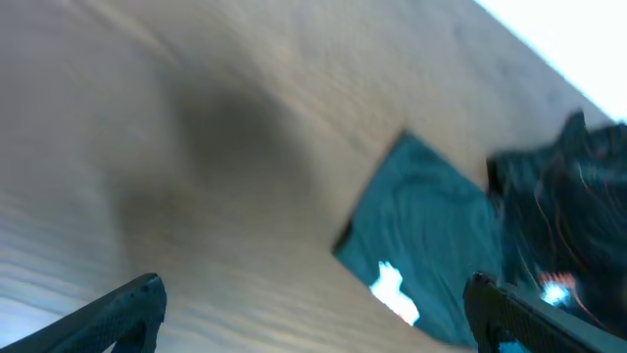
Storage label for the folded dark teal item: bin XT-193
Operator: Need depth of the spot near x=421, y=226 from the camera. Round it.
Robot: 32cm
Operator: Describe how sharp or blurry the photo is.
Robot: The photo is blurry, especially on the left side of the table.
Operator: Kindly provide the distance between the spot near x=421, y=226 and pixel x=573, y=40. Round it.
Robot: 45cm
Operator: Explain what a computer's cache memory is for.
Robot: Cache memory keeps frequently used data close to the processor so it can be accessed faster.
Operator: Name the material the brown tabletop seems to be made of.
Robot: Wood
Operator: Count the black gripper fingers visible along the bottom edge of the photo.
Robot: Two
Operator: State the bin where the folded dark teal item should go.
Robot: It should go in bin XT-193.
